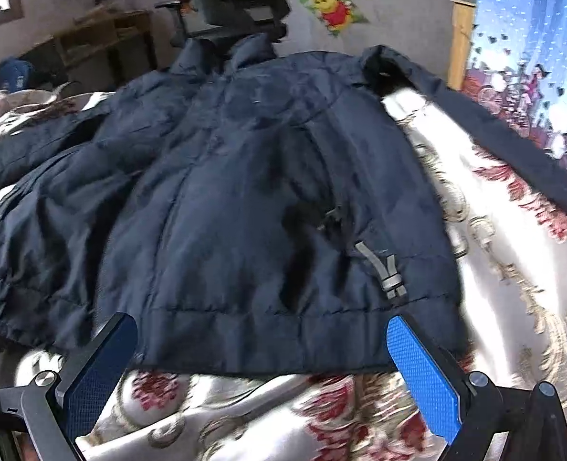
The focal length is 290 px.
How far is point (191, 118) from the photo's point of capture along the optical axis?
38.5cm

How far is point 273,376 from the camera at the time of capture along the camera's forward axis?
171 mm

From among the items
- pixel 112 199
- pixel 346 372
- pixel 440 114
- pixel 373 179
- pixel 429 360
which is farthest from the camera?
pixel 440 114

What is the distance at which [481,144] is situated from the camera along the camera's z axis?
0.852 feet

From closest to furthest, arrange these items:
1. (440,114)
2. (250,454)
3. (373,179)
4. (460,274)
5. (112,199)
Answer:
(250,454) → (460,274) → (112,199) → (373,179) → (440,114)

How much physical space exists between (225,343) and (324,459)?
0.327ft

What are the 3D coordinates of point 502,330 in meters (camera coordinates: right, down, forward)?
(0.164, 0.072, 0.162)

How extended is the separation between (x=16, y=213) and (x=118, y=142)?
0.159m

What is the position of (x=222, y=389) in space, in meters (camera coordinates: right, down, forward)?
(-0.037, 0.102, 0.166)

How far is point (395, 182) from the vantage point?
0.848ft

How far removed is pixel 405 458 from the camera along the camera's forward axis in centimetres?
13.1

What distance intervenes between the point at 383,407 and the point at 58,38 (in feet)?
4.317

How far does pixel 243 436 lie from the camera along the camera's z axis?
0.477 feet

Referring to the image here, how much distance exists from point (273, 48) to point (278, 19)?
0.674m

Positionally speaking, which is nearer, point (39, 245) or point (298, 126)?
point (39, 245)

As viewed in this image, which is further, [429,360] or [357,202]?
[357,202]

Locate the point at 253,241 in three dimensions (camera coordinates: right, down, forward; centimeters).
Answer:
(-2.1, 0.8, 20.3)

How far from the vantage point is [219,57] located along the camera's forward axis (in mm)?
598

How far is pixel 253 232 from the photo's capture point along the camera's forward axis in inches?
8.12

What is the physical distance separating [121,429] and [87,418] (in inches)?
4.83

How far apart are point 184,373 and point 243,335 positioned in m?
0.049

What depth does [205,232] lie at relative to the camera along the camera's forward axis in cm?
20.5
